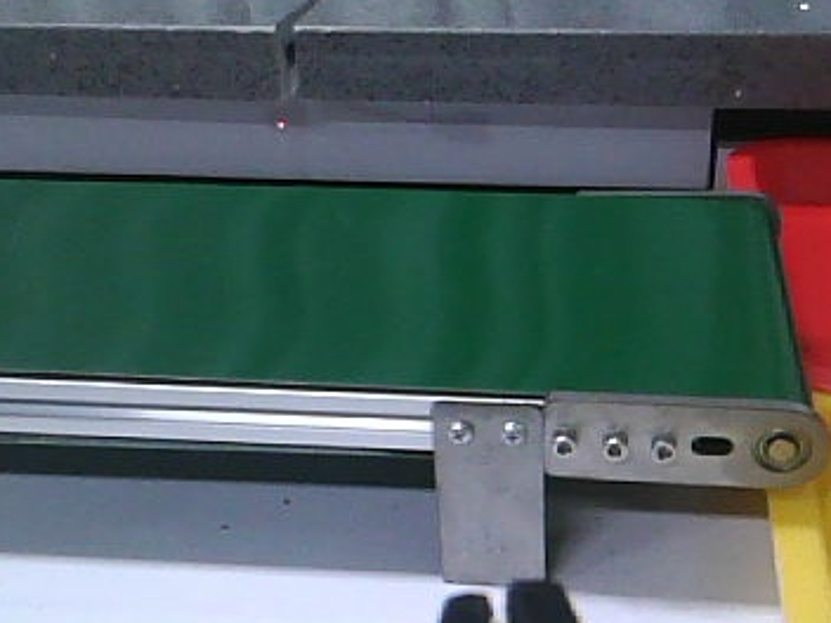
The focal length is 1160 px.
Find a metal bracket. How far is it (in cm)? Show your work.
Pixel: (487, 447)
Edges: (437, 493), (544, 493)
Apparent size = 544 - 437 = 107 px
True size ~ 3.3 cm
Distance from the camera = focal length * true size / apparent size = 1160 * 3.3 / 107 = 35.8 cm
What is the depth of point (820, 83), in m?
0.576
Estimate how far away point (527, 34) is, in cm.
58.3
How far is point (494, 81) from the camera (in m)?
0.598
